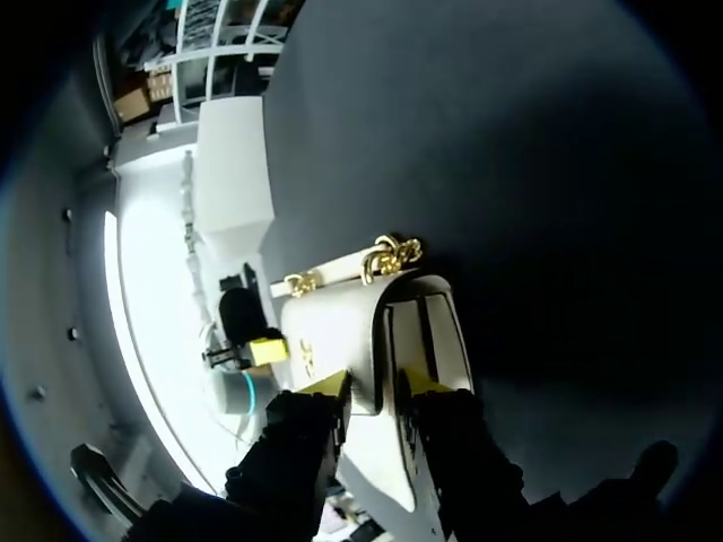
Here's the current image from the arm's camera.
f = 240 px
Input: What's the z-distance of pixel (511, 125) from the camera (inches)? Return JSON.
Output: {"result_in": 2.7}
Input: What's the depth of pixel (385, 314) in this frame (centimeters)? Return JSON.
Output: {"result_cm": 10.5}
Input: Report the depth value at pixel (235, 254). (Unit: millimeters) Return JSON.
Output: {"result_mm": 596}
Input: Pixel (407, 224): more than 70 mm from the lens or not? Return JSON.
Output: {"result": true}
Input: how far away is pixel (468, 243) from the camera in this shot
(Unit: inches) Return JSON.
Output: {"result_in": 4.1}
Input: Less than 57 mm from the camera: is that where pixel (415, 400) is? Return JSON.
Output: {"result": false}
